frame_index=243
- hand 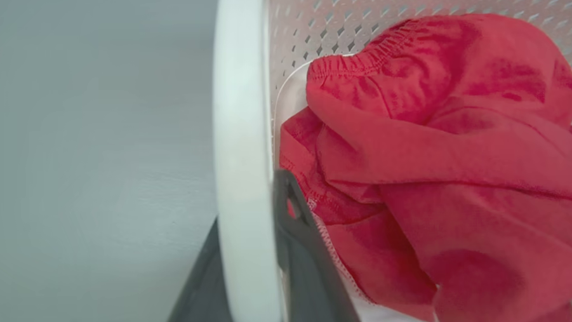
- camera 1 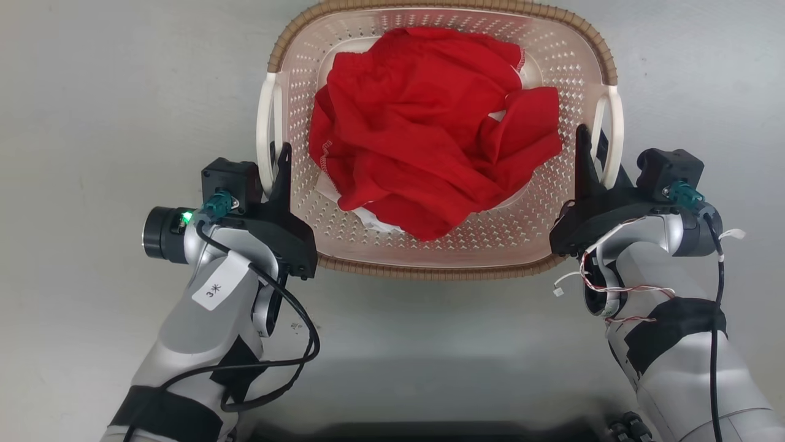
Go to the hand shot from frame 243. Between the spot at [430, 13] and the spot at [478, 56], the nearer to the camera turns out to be the spot at [478, 56].
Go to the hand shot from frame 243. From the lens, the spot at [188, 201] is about 21.8 centimetres away.
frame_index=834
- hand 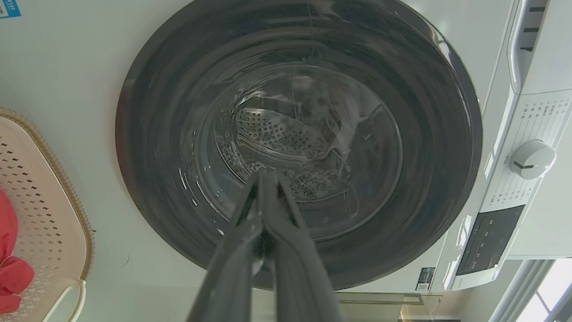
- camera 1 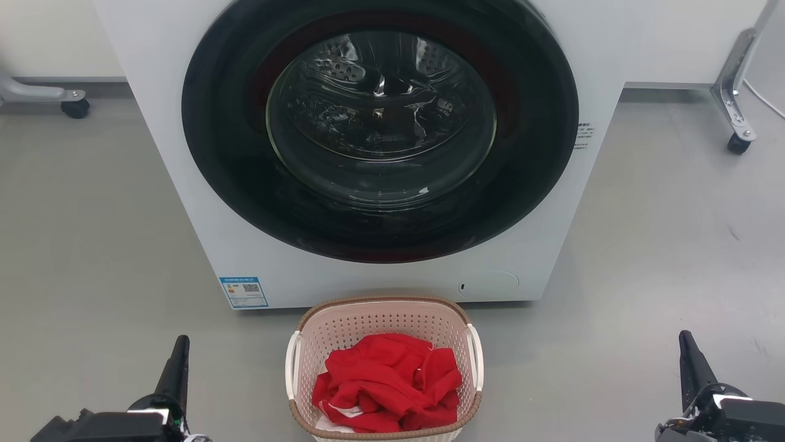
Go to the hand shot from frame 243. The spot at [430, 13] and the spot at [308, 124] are 10.5 centimetres apart.
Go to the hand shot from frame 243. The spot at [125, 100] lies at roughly 21.7 centimetres from the camera.
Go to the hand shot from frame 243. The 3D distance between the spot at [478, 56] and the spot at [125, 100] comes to 22.4 centimetres.
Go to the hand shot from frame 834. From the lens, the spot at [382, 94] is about 38.8 centimetres away.
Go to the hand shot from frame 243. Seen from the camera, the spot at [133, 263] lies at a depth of 20.5 centimetres.
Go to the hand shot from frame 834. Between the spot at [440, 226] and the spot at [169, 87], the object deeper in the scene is the spot at [440, 226].
